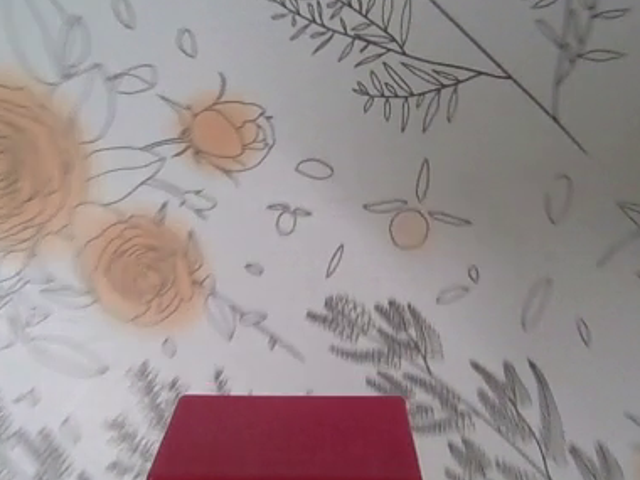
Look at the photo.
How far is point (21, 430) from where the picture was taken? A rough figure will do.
167 millimeters.
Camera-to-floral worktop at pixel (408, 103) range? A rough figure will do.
150 millimeters.
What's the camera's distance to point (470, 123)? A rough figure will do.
151 millimeters.
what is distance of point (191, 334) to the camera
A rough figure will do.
161 millimeters.
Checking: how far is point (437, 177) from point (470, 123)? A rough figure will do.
14 millimeters.
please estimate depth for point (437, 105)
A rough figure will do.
150 millimeters.
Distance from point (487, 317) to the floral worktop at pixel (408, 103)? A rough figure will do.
53 millimeters.
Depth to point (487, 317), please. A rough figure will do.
158 millimeters.
